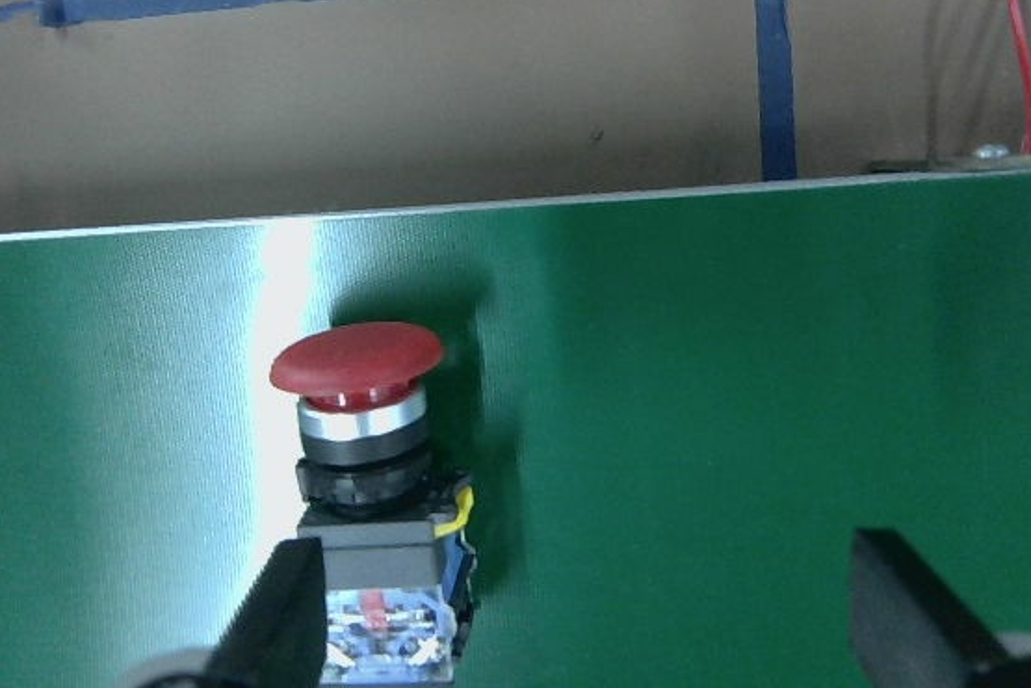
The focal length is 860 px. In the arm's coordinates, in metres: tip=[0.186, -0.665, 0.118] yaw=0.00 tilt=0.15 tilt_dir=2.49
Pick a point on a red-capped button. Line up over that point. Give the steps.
Red-capped button: at (359, 367)
Going straight down, the gripper lands at: (593, 472)
Gap right in the picture ≈ -0.050 m
Gap up in the picture ≈ 0.030 m
Picture right, in the arm's axes = (cos(yaw), sin(yaw)) = (cos(0.00), sin(0.00)) = (1.000, 0.000)
Picture up, in the arm's axes = (-sin(yaw), cos(yaw)) = (0.000, 1.000)
Move = gap right · picture right + gap up · picture up = -0.050 · (1.000, 0.000) + 0.030 · (0.000, 1.000) = (-0.050, 0.030) m
Target = tip + move = (0.186, -0.665) + (-0.050, 0.030) = (0.136, -0.635) m
Distance to move = √((-0.050)² + 0.030²) = 0.058 m
Lined up before the move (within 0.02 m)? 0.058 ≥ 0.02, so no
